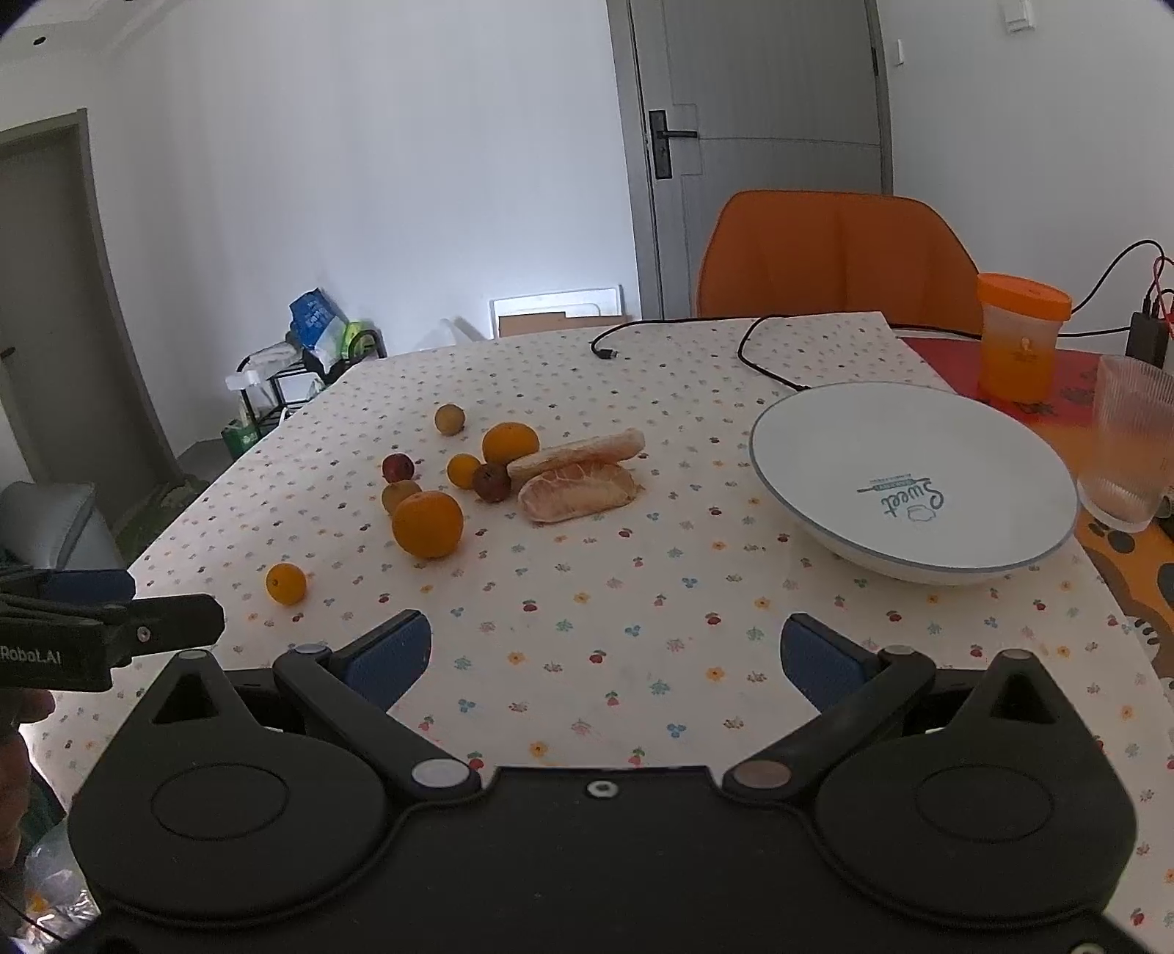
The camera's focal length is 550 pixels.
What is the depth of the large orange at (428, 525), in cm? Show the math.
True size ≈ 3.7 cm
Opposite edges: (428, 492), (428, 558)
Size in the image = 558 - 492 = 66 px
Depth = focal length × true size / size in the image = 550 × 3.7 / 66 = 30.8 cm
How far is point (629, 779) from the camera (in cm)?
5.6
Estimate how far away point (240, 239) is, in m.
1.708
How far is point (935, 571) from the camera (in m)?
0.198
